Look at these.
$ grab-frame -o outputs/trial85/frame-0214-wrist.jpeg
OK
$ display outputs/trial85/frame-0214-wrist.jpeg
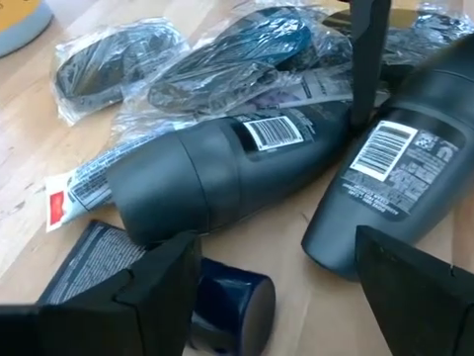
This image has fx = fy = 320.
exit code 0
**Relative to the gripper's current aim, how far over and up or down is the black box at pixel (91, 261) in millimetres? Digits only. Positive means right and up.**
-77, -23

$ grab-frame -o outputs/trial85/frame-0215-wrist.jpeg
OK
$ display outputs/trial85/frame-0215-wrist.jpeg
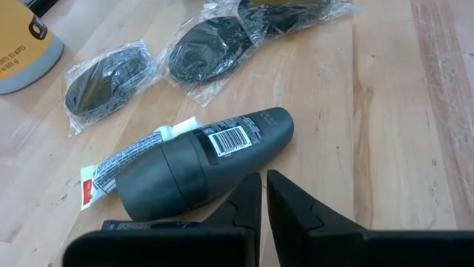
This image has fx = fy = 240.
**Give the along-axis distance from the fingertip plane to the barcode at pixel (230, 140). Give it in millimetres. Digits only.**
36

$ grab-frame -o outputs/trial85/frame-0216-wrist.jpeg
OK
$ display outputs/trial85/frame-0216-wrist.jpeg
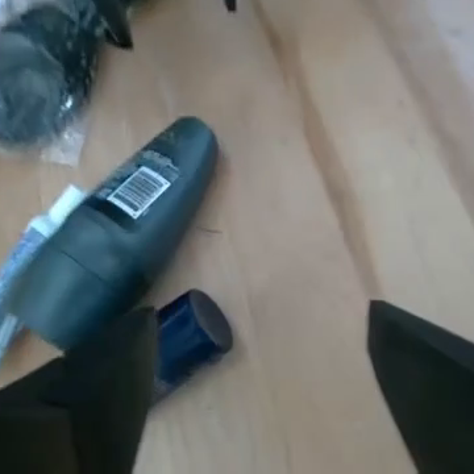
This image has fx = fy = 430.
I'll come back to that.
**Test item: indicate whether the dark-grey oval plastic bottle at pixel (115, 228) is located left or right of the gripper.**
left

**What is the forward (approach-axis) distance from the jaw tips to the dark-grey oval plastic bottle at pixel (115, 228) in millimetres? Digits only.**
62

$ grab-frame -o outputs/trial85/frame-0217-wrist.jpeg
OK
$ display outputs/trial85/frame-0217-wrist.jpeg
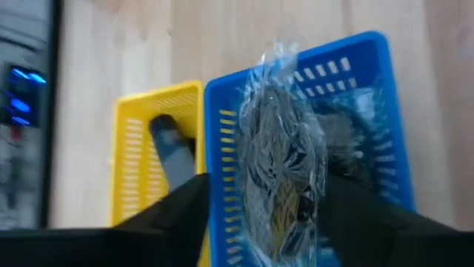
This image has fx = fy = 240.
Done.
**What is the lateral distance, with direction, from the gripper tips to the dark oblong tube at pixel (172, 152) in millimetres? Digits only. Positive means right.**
-70

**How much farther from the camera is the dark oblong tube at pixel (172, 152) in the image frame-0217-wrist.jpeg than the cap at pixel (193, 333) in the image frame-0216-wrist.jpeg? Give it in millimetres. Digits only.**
57

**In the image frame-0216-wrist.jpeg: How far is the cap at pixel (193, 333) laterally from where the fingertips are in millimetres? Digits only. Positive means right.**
-20

